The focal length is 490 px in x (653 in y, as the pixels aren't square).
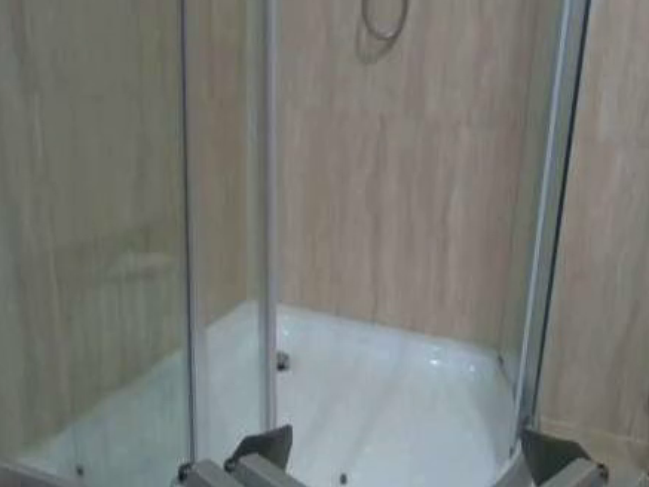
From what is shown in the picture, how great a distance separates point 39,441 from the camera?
81.9 cm

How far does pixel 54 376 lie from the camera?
79.2 cm

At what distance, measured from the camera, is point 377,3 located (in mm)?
1339

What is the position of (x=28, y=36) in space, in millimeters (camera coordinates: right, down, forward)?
(-390, -206, 716)

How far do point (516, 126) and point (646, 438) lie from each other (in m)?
0.741

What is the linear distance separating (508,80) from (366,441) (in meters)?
0.780

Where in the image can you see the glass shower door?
[259, 187]

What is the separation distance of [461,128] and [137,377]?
93.4cm

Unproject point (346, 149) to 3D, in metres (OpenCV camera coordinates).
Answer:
(0.070, -0.203, 1.416)

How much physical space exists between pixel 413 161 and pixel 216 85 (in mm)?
817

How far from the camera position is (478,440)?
3.471 feet

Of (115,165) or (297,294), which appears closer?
(115,165)

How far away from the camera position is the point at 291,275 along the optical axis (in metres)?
1.524

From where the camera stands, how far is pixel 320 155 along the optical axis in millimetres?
1446

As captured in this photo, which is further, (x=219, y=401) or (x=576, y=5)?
(x=576, y=5)

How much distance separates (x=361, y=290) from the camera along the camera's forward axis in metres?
1.449

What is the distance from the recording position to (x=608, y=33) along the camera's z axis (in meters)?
1.157

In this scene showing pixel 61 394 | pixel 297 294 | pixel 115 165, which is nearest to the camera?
pixel 115 165
